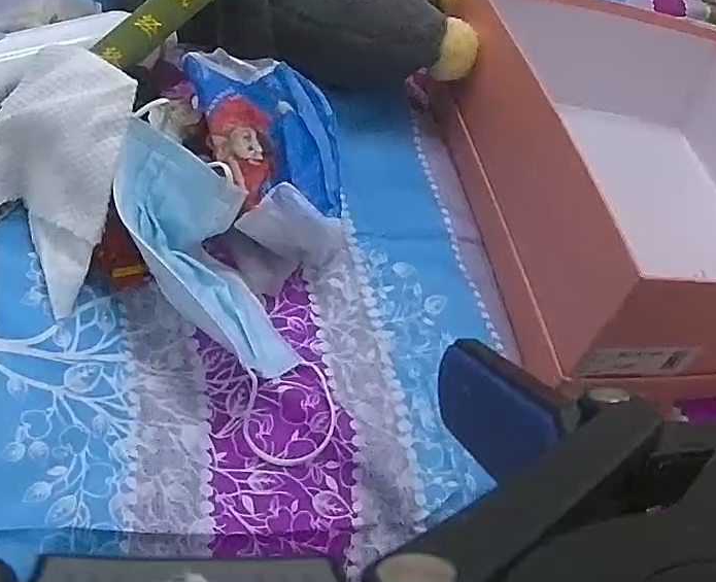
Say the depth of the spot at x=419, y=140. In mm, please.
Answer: The spot at x=419, y=140 lies at roughly 629 mm from the camera.
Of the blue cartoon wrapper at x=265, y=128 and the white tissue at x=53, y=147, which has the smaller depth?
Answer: In this photo, of the blue cartoon wrapper at x=265, y=128 and the white tissue at x=53, y=147, the one closer to the camera is the white tissue.
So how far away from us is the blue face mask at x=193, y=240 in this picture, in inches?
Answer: Relative to the camera, the blue face mask at x=193, y=240 sits at a depth of 17.9 in.
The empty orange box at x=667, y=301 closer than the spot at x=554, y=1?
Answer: yep
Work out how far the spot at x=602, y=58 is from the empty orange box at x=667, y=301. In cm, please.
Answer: The distance separating the spot at x=602, y=58 and the empty orange box at x=667, y=301 is roughly 36.8 cm.
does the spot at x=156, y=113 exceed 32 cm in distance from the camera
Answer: yep
